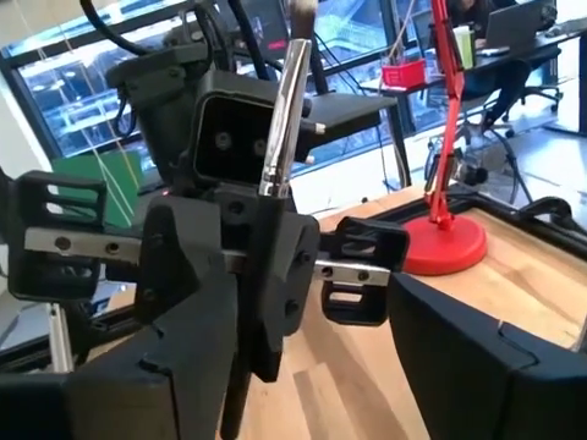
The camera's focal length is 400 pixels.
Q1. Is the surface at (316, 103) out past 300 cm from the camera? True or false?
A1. False

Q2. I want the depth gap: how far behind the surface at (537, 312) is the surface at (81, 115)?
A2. About 274 cm

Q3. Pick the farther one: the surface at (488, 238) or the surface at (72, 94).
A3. The surface at (72, 94)

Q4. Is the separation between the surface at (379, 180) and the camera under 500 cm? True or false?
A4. True

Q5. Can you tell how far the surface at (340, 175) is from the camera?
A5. About 337 cm

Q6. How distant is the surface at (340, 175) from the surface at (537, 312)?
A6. About 294 cm

